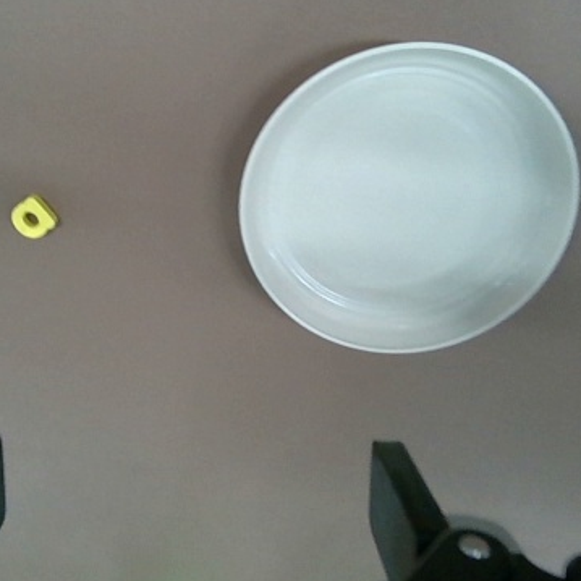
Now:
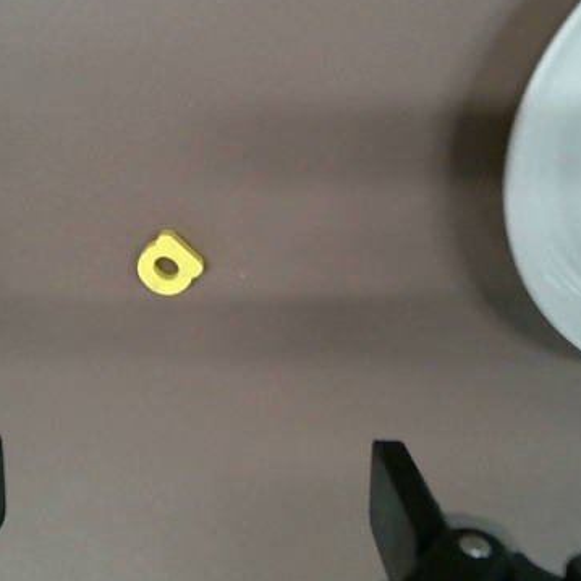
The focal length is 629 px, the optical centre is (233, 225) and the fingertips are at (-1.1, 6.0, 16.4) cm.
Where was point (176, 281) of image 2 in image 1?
[37, 229]
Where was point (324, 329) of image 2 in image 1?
[133, 274]
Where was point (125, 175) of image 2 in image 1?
[10, 155]
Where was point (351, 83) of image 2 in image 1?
[161, 119]
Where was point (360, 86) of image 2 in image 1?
[166, 122]
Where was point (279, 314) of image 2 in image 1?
[104, 260]
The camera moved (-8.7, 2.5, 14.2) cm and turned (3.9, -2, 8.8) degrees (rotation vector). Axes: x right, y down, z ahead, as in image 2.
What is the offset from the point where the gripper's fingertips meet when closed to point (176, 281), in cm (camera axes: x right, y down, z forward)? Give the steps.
Same point in image 1: (37, 229)
Lens distortion: small
Without the rotation = (37, 229) rotated by (-3.9, 2, -8.8) degrees = (66, 300)
Shift in x = 66 - 176 = -110 px
Pixels from centre = 66 - 233 = -167 px
Depth = (focal length * move right - pixels from centre * move ahead) / shift = (629 * (-8.7) - (-167) * 14.2) / (-110) = (-5472.3 - (-2371.4)) / (-110) = -3100.9 / (-110) = 28.2 cm
Right of the camera = (x - centre x) * depth / focal length = (176 - 233) * 28.2 / 629 = -2.6 cm
Down from the camera = (y - centre y) * depth / focal length = (281 - 225) * 28.2 / 629 = 2.5 cm
Offset = (right, down, depth) - fingertips = (-2.6, 2.5, 28.2) - (-1.1, 6.0, 16.4) = (-1.5, -3.5, 11.8) cm
Between the fingers? no
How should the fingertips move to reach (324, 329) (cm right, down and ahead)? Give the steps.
Same point in image 1: (133, 274)
Lens distortion: small
Without the rotation = (133, 274) rotated by (-3.9, 2, -8.8) degrees = (167, 330)
Shift in x = 167 - 324 = -157 px
Pixels from centre = 167 - 233 = -66 px
Depth = (focal length * move right - pixels from centre * move ahead) / shift = (629 * (-8.7) - (-66) * 14.2) / (-157) = (-5472.3 - (-937.2)) / (-157) = -4535.1 / (-157) = 28.9 cm
Right of the camera = (x - centre x) * depth / focal length = (324 - 233) * 28.9 / 629 = 4.2 cm
Down from the camera = (y - centre y) * depth / focal length = (329 - 225) * 28.9 / 629 = 4.8 cm
Offset = (right, down, depth) - fingertips = (4.2, 4.8, 28.9) - (-1.1, 6.0, 16.4) = (5.3, -1.2, 12.5) cm
Between the fingers? no
